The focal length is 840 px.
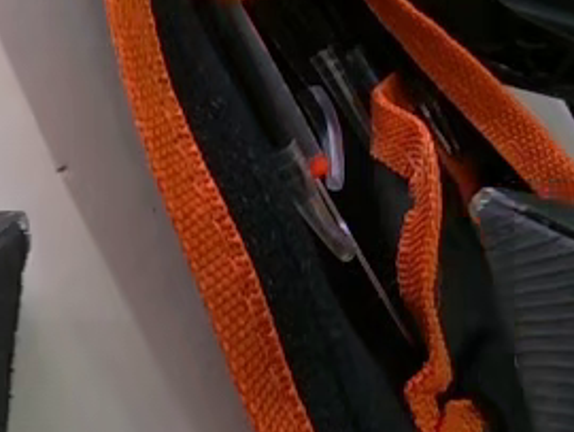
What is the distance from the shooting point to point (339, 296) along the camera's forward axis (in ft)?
0.467

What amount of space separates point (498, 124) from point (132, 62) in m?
0.096

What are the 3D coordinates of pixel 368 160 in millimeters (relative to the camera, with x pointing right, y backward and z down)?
(16, -174, -11)

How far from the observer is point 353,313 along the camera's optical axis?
14.4cm

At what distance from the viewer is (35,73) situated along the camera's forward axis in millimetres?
129

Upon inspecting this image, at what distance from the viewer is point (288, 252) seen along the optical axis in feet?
0.430

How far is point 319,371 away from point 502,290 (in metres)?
0.039

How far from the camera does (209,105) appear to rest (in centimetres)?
13.1

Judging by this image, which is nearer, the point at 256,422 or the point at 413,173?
the point at 256,422

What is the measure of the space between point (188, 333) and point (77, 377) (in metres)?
0.023

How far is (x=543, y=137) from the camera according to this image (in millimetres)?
189

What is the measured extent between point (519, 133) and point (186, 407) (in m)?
0.103

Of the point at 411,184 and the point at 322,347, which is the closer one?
the point at 322,347

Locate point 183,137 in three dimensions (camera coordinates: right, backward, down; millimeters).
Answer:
(-15, -122, -12)

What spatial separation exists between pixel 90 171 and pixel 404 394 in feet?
0.208

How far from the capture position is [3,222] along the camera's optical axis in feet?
0.276

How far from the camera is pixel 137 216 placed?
13.2 cm

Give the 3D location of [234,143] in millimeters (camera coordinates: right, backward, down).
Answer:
(-8, -132, -11)

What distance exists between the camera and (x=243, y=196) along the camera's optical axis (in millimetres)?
127

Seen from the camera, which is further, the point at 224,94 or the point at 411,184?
the point at 411,184

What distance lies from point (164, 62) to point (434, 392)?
7.4 cm
